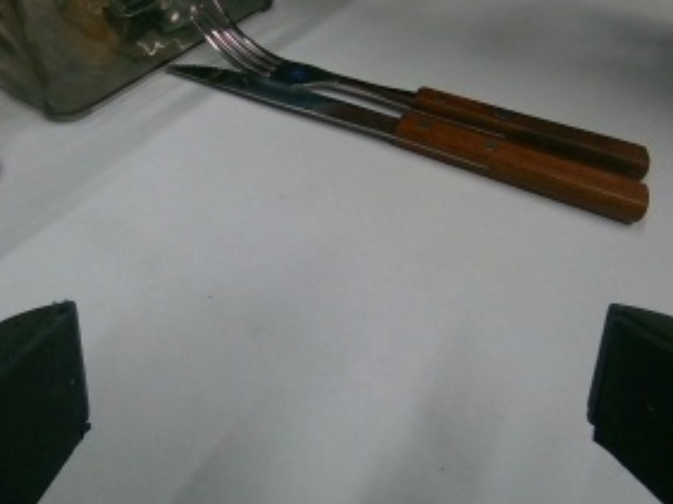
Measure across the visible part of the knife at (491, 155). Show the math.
True size: about 18.2 cm
Endpoints: (230, 69), (647, 207)
Apparent size = sqrt((647 - 230)^2 + (207 - 69)^2) = 439 px
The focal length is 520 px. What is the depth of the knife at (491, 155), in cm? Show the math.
Depth = focal length * true size / apparent size = 520 * 18.2 / 439 = 21.6 cm
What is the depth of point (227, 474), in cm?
13.0
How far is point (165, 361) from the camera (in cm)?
14.7
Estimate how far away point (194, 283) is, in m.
0.17
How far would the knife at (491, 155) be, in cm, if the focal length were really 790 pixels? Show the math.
Depth = focal length * true size / apparent size = 790 * 18.2 / 439 = 32.8 cm
